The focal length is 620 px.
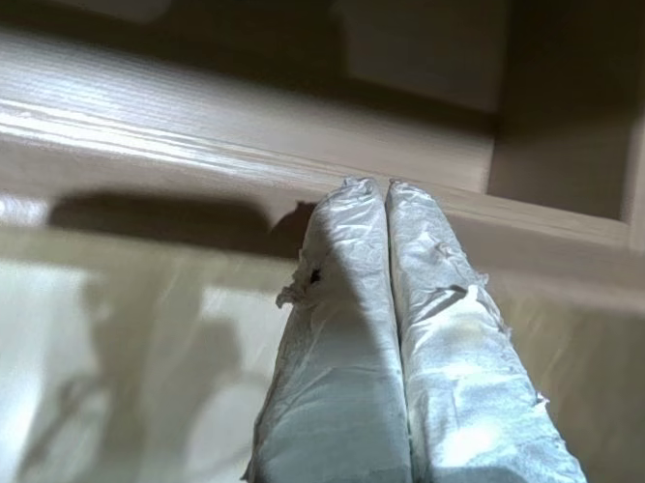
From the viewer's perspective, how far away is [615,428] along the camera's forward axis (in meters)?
0.401

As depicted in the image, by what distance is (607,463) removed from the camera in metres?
0.405

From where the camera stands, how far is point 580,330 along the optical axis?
442 mm

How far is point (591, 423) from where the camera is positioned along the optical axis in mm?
422
